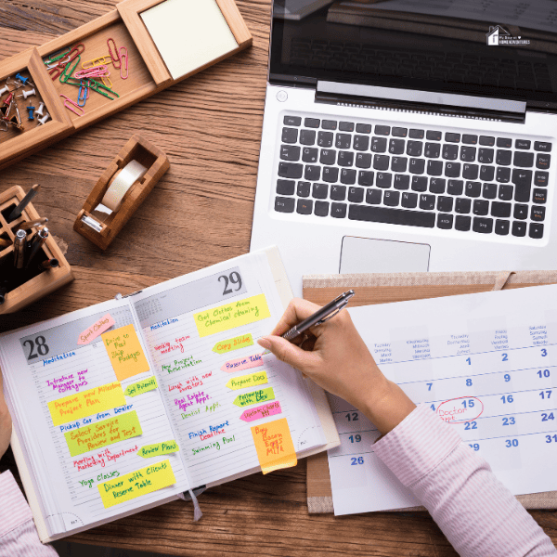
How far does the laptop key seen at [392, 216] extend at its longest?
=> roughly 91 mm
how long the laptop keyboard in real life
=> roughly 285 mm
How long is the planner page seen at [226, 370], measured along its longest visible side?
=> roughly 211 mm
Is the planner page seen at [226, 370]'s width bigger than 60 mm? (Y/N)
=> Y
Let's figure out how wide the pile of paper clips seen at [87, 72] is.
=> roughly 81 mm
What would the yellow sticky note seen at [136, 484] measure tip to tip?
=> roughly 76 mm
The planner page seen at [226, 370] — depth?
=> roughly 783 mm
